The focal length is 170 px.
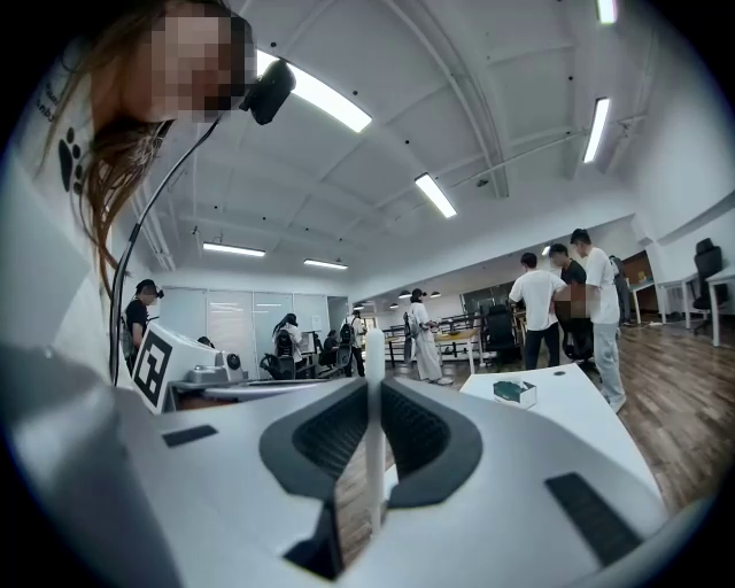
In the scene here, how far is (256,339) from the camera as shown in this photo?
3.681 meters

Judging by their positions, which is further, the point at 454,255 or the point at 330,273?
the point at 330,273

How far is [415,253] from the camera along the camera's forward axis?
458.1cm

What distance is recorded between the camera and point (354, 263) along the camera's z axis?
19.971 feet

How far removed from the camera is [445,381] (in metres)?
2.581

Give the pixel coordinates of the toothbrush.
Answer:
[373,380]

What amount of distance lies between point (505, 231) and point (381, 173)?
9.323 ft

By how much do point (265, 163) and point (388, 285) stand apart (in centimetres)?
415.7

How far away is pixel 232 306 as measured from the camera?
140.11 inches

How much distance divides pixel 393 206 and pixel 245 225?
3.431m

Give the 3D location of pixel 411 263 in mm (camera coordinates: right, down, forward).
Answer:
(1116, -746, 4650)

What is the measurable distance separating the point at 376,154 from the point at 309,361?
4.370 metres

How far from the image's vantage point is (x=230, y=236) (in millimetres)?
3468

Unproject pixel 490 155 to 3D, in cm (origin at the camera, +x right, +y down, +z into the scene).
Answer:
(199.8, -225.6, 210.2)

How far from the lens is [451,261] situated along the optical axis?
3.923m

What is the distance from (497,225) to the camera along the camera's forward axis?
317.6cm

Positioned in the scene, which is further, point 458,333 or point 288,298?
point 288,298

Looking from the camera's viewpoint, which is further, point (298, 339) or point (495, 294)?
point (495, 294)
